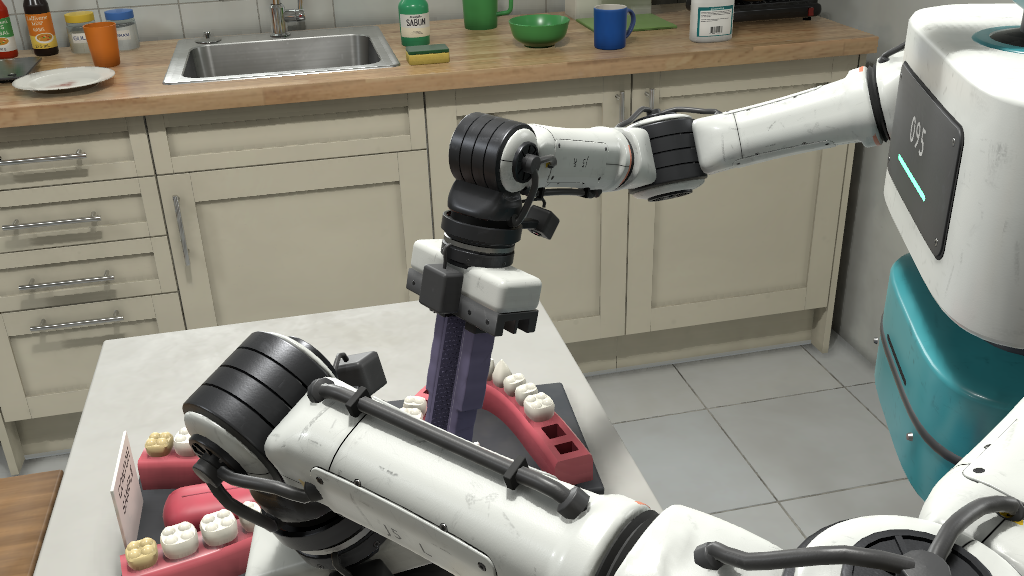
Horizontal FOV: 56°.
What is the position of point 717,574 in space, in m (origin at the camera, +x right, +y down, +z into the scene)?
(0.072, 0.101, 0.341)

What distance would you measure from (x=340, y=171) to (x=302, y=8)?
1.915ft

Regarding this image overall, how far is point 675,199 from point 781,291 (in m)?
0.443

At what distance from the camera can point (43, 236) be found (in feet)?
7.084

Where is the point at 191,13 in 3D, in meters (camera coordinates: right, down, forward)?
(-0.849, -0.727, 2.578)

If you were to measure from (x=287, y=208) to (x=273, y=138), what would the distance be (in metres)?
0.170

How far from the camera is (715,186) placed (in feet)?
8.216

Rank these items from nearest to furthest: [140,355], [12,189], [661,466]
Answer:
1. [140,355]
2. [12,189]
3. [661,466]

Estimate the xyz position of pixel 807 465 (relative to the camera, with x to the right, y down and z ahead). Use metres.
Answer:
(0.708, 0.425, 2.332)

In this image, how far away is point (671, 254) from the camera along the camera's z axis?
100.77 inches

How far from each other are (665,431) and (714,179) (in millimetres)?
657

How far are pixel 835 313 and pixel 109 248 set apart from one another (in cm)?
201.3

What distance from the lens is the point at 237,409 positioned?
17.48 inches

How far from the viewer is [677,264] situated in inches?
101.45

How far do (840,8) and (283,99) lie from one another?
61.15 inches

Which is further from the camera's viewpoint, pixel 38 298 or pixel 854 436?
pixel 854 436

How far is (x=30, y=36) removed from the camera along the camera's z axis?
95.50 inches

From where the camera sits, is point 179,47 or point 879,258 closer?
point 179,47

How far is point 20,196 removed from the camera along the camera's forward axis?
2.112 m

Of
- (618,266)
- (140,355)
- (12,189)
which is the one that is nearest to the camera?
(140,355)

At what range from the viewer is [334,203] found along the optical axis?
90.14 inches

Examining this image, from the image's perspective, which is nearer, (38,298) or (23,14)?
(38,298)

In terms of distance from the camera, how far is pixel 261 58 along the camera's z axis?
2.547 metres
